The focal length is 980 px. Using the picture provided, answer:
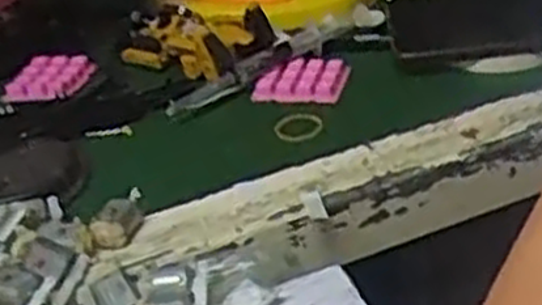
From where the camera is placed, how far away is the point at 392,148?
57.2 centimetres

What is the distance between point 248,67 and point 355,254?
0.178 metres

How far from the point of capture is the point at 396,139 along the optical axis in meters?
0.578

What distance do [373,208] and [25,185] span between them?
0.666 ft

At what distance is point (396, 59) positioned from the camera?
0.670 m

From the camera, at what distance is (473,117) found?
0.586m

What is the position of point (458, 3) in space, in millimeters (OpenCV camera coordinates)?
(142, -113, 736)

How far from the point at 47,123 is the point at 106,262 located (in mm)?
199

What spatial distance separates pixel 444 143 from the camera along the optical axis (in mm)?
565

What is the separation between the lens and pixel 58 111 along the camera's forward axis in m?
0.688

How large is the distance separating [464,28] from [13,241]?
357 mm

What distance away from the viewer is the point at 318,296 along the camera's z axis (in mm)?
493

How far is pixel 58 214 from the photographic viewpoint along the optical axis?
22.78 inches

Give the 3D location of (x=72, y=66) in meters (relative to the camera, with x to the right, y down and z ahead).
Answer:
(-0.144, -0.063, 0.739)

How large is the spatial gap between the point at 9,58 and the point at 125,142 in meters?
0.139

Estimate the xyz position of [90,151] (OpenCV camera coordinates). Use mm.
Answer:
(-118, 0, 659)

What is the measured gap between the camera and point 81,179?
23.80 inches
